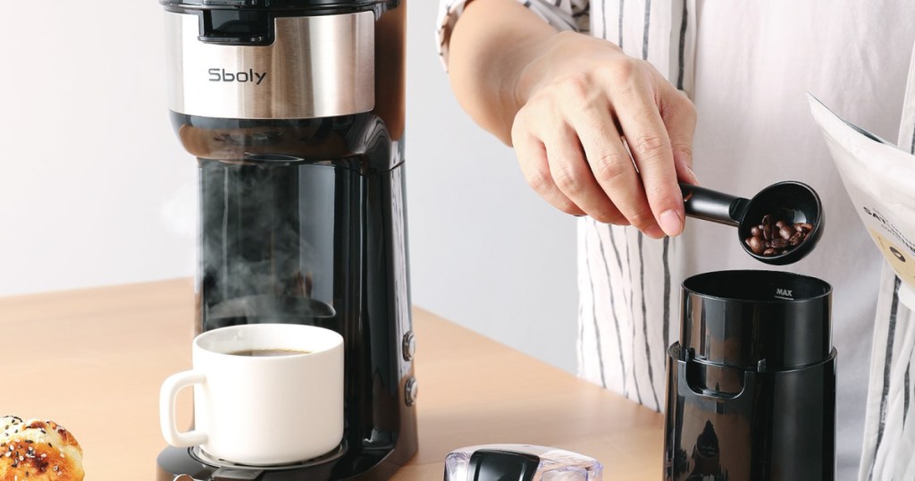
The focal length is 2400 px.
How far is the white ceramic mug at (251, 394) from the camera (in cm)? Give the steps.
Opposite edges: (158, 395), (344, 394)
Physical size ~ 10.2 cm
Apparent size = sqrt((344 - 158)**2 + (395 - 394)**2) = 186 px
Depth = focal length * physical size / apparent size = 2400 * 10.2 / 186 = 131.6 cm
